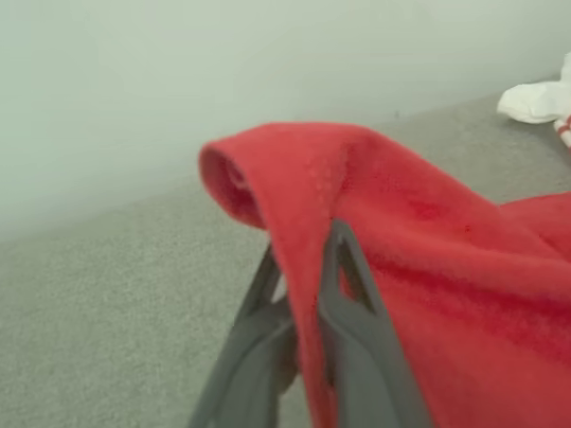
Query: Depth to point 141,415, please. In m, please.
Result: 0.181 meters.
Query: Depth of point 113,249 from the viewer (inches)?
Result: About 10.1 inches from the camera.
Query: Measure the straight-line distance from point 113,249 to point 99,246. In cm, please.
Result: About 0.9 centimeters apart.
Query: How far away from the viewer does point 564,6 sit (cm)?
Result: It's 47.9 centimeters away.
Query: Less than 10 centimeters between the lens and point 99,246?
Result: No
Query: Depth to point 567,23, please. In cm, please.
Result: Point 567,23 sits about 49.1 centimeters away.
